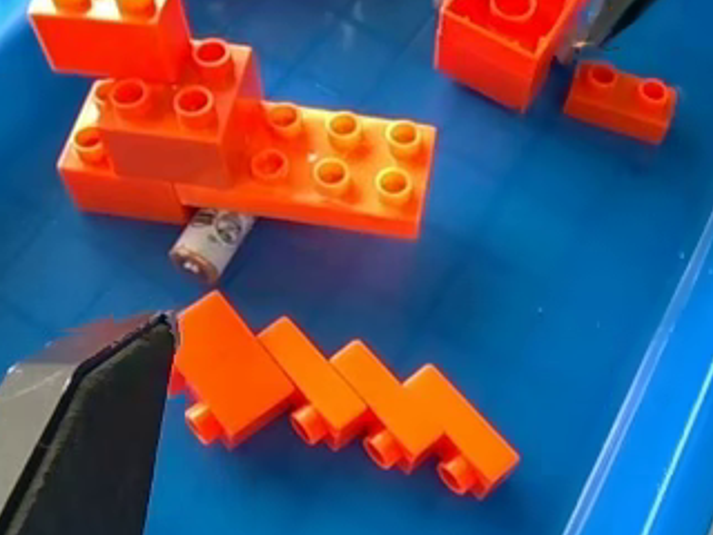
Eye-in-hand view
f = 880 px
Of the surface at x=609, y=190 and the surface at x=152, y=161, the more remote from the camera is the surface at x=609, y=190.
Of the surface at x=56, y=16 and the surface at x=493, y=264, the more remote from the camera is the surface at x=493, y=264.
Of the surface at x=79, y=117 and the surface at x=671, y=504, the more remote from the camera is the surface at x=79, y=117.
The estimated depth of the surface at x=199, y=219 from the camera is 21.0 cm.
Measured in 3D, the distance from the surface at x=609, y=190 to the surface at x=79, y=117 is 13.6 cm.
